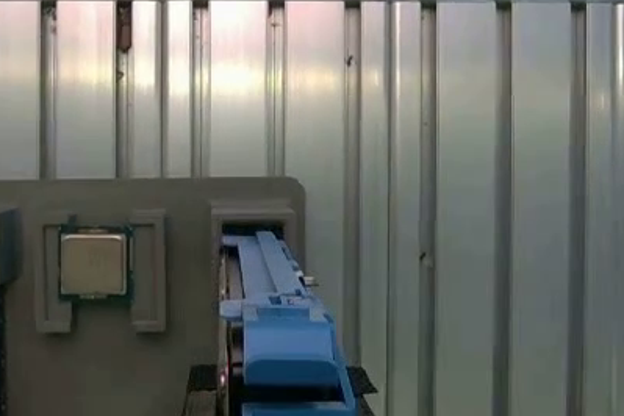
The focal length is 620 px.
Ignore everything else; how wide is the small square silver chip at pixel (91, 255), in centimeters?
3.2

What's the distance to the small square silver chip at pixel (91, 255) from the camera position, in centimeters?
30.4

